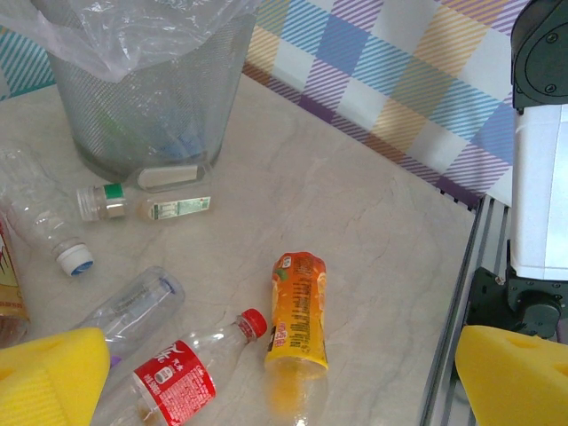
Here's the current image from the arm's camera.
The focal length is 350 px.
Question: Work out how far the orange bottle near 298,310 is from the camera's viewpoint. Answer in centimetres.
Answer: The orange bottle near 298,310 has a depth from the camera of 35.6 centimetres.

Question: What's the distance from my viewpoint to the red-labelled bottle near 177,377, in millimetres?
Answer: The z-distance from the camera to the red-labelled bottle near 177,377 is 285 millimetres.

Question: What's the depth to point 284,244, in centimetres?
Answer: The depth of point 284,244 is 48.2 centimetres.

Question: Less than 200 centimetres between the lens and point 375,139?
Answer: Yes.

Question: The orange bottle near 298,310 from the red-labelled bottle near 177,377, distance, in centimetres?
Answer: Measured in 3D, the distance from the orange bottle near 298,310 to the red-labelled bottle near 177,377 is 13.1 centimetres.

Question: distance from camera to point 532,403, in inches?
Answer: The camera sees point 532,403 at a depth of 2.6 inches.

